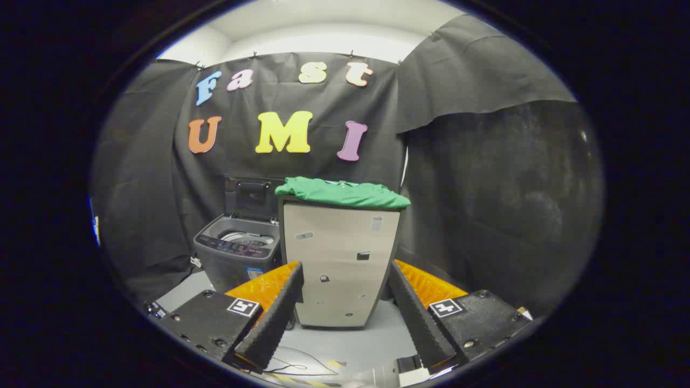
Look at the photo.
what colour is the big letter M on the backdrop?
Yellow
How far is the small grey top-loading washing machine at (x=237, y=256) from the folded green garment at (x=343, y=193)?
The distance is about 45.0 cm.
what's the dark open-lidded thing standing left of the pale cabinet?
It's a top-loading washing machine with its lid up.
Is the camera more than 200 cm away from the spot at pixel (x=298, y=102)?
no
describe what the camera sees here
A fisheye view past two gripper fingers of a pale cabinet with green fabric on top, next to an open washing machine, with colourful letters on black curtains behind.
